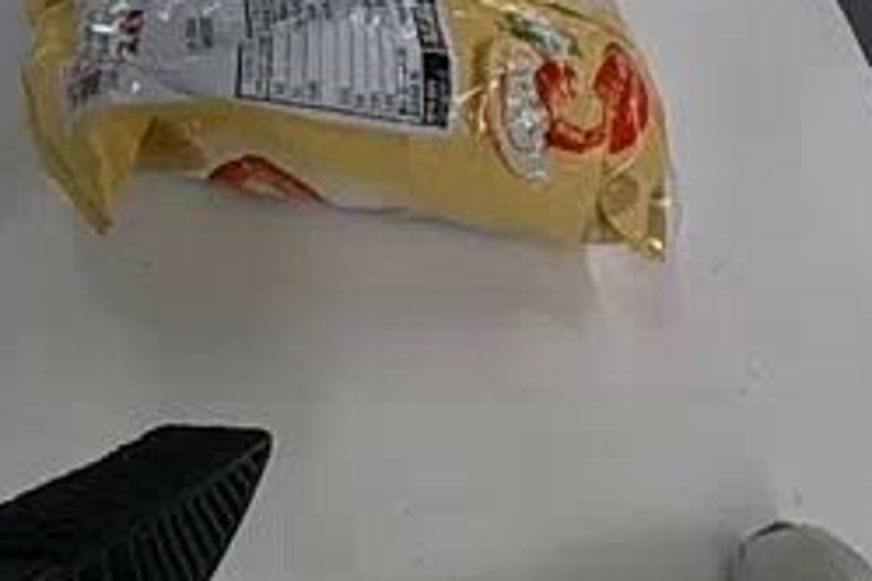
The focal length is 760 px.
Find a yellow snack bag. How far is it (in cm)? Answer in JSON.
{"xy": [418, 82], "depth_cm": 24.0}
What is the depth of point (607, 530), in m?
0.277
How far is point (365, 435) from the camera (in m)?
0.251
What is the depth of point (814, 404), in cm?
35.7
